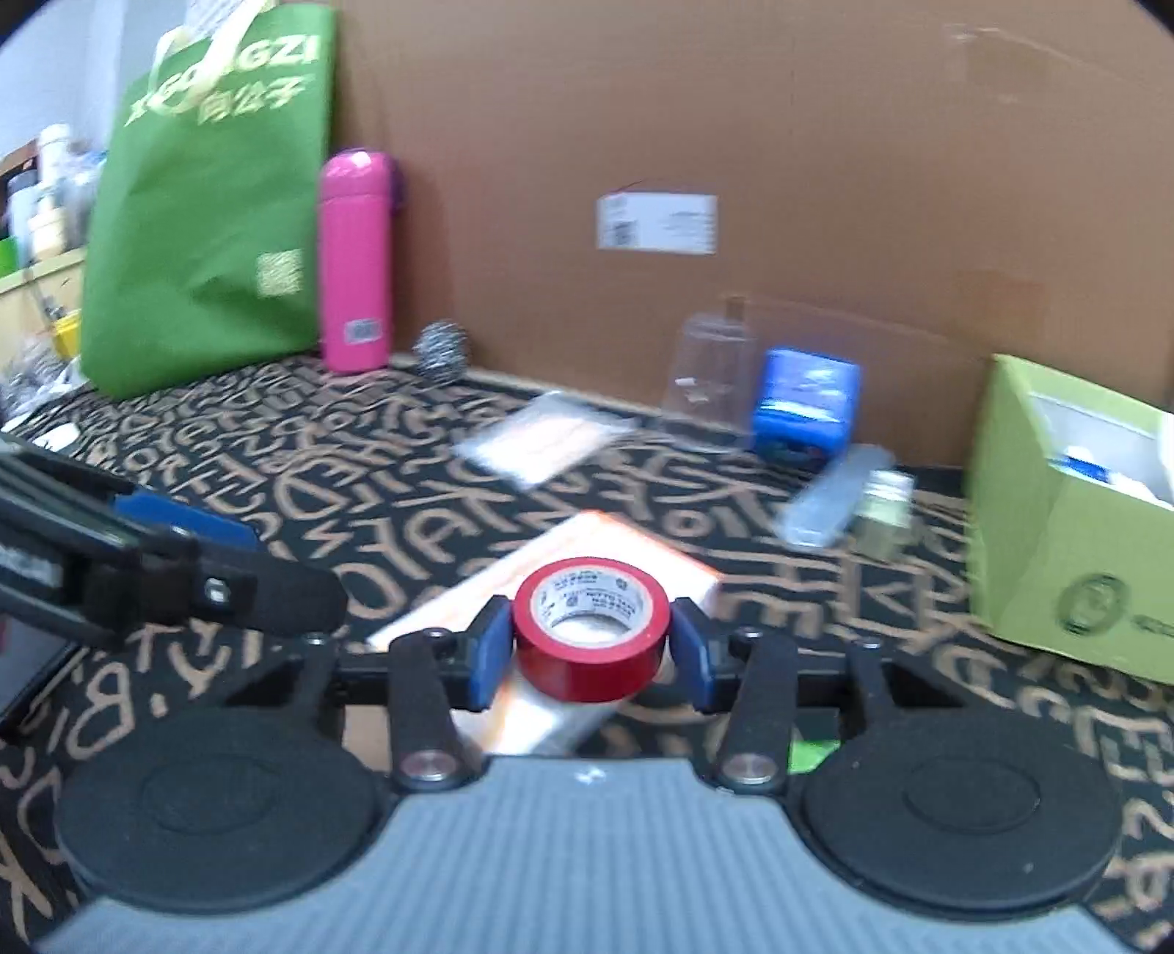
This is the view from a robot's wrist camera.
> Depth comparison between the patterned cloth and the small olive carton: which is farther? Tell me briefly.
The patterned cloth is the more distant one.
> Determine whether the glossy red tape roll is narrower than 2 cm. Yes or no?
No.
> How far does the glossy red tape roll lie from the point of view of this shot? Tell me briefly.
Approximately 11.3 cm.
